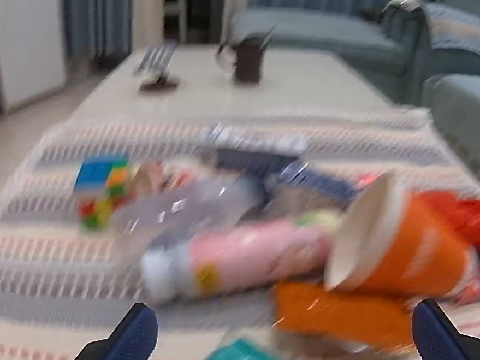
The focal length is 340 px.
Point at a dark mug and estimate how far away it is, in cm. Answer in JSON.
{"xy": [250, 51], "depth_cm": 67.8}
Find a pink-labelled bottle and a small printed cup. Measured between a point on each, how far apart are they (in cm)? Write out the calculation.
Pink-labelled bottle: at (250, 255), depth: about 25.7 cm
Small printed cup: at (393, 245), depth: about 23.5 cm
Offset across the image: about 10.5 cm
Depth offset = 25.7 - 23.5 = 2.2 cm
Distance = sqrt(offset across the image^2 + depth offset^2) = sqrt(10.5^2 + 2.2^2) = 10.7 cm
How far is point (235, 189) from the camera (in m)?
0.321
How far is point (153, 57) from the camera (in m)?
0.639
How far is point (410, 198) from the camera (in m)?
0.243
